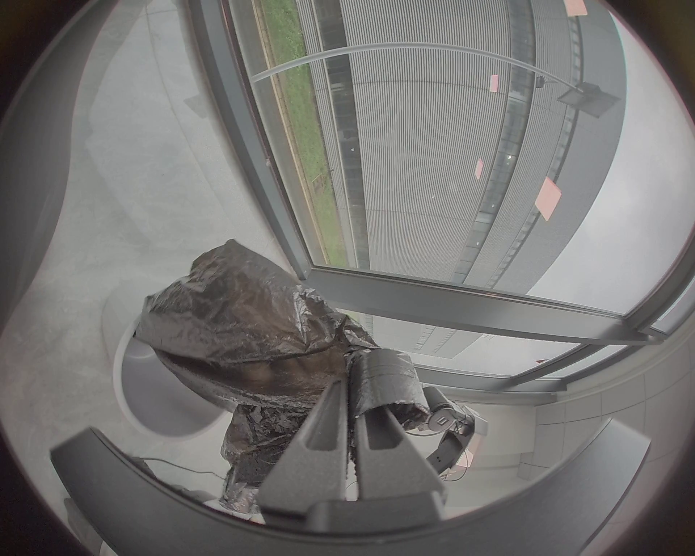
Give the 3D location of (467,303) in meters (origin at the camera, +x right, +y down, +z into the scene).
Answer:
(0.475, 0.099, 0.668)

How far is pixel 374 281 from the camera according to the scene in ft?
2.498

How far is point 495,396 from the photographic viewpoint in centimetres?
162.6

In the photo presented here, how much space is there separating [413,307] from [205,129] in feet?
2.802

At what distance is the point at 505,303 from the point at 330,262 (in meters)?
0.782

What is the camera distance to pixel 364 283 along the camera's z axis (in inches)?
29.90

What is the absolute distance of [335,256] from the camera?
2.643ft

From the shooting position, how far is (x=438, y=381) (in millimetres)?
1787

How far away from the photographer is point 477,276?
64.8 centimetres

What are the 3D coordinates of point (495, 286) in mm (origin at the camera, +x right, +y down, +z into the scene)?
(624, 33, 665)

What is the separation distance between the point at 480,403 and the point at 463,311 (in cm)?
208.8

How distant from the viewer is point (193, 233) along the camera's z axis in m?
0.373

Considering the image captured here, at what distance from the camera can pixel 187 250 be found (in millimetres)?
364

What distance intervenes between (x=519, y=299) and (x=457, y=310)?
326 millimetres

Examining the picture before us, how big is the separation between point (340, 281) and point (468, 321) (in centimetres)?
53.9

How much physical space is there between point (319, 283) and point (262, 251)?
0.271 meters

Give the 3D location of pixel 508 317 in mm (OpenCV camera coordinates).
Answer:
(658, 160, 616)

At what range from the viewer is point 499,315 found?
0.627 m
